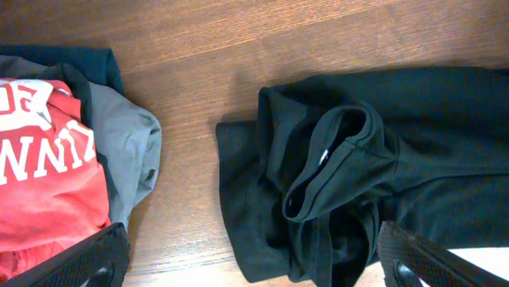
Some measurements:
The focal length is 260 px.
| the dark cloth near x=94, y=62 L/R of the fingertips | left |
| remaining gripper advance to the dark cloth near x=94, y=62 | 238 millimetres |
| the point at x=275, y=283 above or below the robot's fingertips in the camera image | below |
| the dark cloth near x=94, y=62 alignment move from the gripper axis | left by 187 millimetres, up by 26 millimetres |
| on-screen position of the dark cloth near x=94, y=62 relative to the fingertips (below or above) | above |
